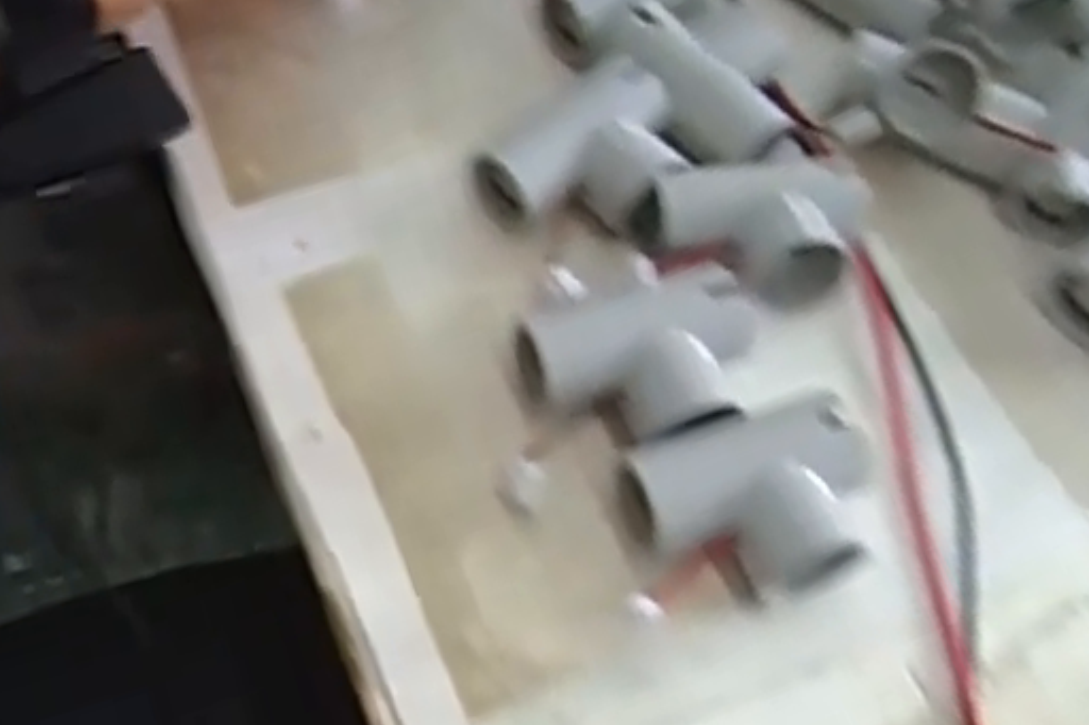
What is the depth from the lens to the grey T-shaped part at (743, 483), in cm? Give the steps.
Edges: (617, 475), (869, 475)
Real size across the line of sight ~ 7.8 cm
Size in the image = 869 - 617 = 252 px
Focal length ~ 1310 px
Depth = focal length * real size / size in the image = 1310 * 7.8 / 252 = 40.5 cm
